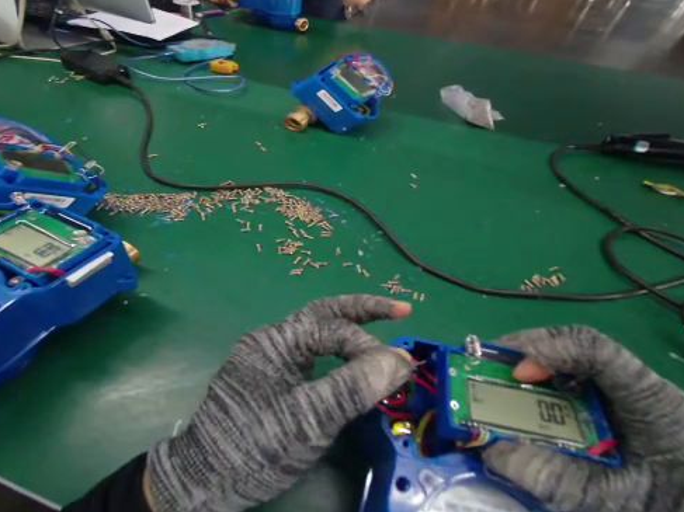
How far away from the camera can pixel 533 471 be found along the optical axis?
8.00 inches

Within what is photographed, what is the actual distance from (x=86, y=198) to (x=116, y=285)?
0.135 meters

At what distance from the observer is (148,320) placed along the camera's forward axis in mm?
361

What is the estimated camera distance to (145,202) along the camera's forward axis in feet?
1.447

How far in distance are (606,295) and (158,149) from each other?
0.528 meters

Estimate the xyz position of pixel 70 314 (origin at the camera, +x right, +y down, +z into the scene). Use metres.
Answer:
(-0.175, 0.047, 0.284)

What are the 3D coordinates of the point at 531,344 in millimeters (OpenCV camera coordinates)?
(88, 52, 228)

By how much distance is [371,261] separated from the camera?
42.2 cm

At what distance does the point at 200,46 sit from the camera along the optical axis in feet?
2.359

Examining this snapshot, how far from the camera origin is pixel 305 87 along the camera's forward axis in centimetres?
53.3

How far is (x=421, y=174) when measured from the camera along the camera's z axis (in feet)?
1.762

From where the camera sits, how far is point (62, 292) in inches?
10.43

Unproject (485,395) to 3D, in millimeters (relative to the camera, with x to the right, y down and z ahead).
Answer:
(65, 81, 228)

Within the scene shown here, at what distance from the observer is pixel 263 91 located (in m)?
0.664
